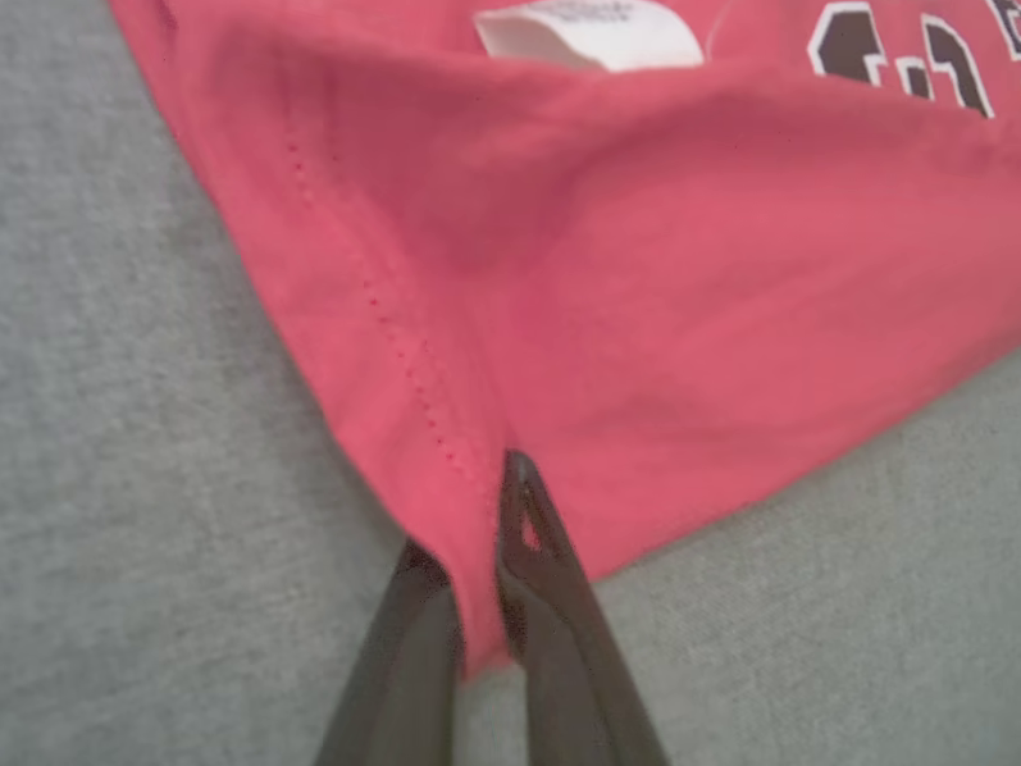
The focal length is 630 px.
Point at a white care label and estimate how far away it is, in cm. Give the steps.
Pixel: (609, 31)
Opposite edges: (477, 30), (689, 30)
Apparent size = 689 - 477 = 212 px
Real size ≈ 3.6 cm
Distance = focal length * real size / apparent size = 630 * 3.6 / 212 = 10.7 cm
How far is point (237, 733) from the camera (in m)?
0.081
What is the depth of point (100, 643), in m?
0.075
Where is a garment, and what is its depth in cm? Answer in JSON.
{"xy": [655, 274], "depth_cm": 11.0}
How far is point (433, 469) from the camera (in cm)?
8.9
